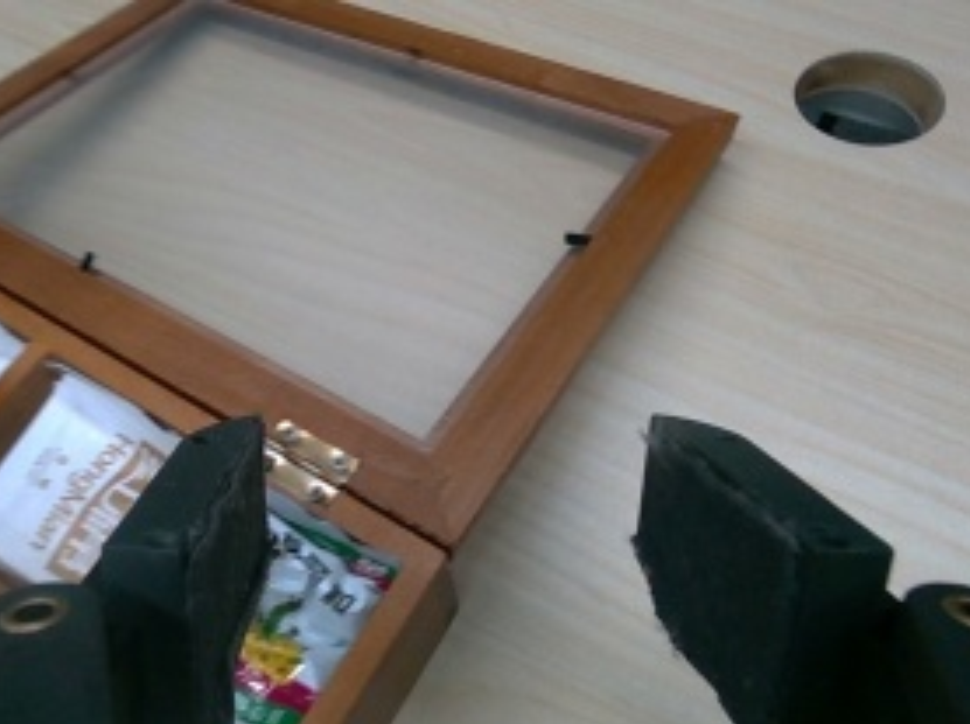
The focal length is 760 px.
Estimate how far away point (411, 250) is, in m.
0.275
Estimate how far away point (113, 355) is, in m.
0.211
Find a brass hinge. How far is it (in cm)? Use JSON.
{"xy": [309, 466], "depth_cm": 18.3}
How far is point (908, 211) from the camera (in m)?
0.253
